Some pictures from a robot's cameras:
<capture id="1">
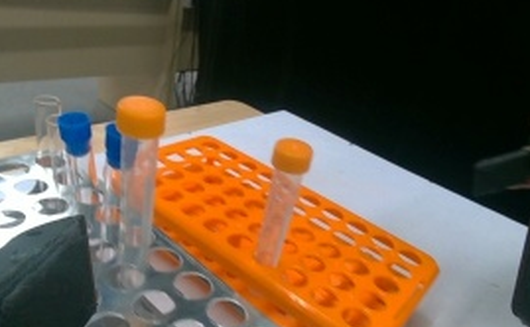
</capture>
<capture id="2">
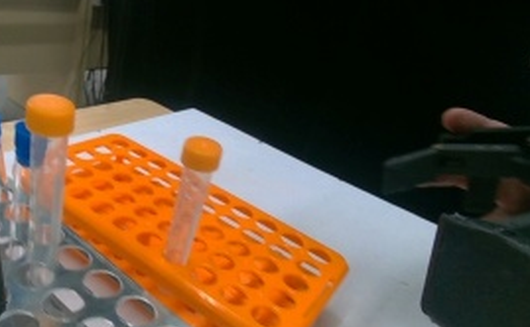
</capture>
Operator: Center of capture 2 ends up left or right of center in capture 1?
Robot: right
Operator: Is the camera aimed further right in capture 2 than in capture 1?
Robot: yes
